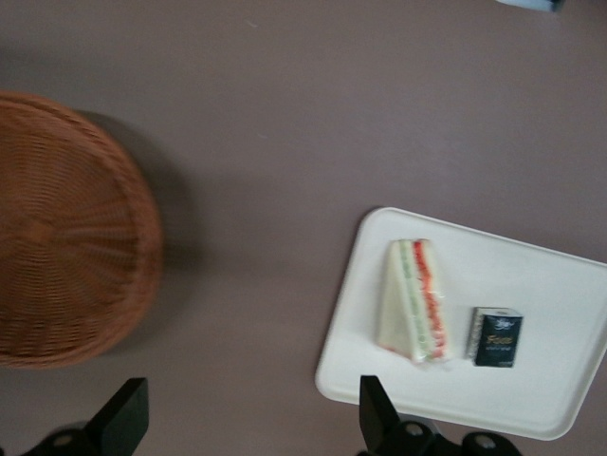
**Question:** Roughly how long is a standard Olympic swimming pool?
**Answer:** An Olympic swimming pool is 50 metres long.

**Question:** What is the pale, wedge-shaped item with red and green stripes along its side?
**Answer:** A sandwich

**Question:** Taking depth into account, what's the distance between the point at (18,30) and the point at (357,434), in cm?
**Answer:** 62.0 centimeters.

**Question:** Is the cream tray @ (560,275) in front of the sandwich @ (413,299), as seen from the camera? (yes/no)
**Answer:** No.

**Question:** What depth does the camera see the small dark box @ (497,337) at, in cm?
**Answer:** 44.6 centimeters.

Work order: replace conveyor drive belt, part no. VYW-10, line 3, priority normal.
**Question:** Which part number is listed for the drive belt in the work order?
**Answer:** VYW-10

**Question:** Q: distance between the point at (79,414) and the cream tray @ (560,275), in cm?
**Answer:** 64.0 centimeters.

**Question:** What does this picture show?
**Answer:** A robot gripper's view looks down on a brownish-grey surface with a round wicker basket on the left and a white tray holding a sandwich and a small dark box on the right.

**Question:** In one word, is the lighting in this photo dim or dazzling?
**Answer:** Dim

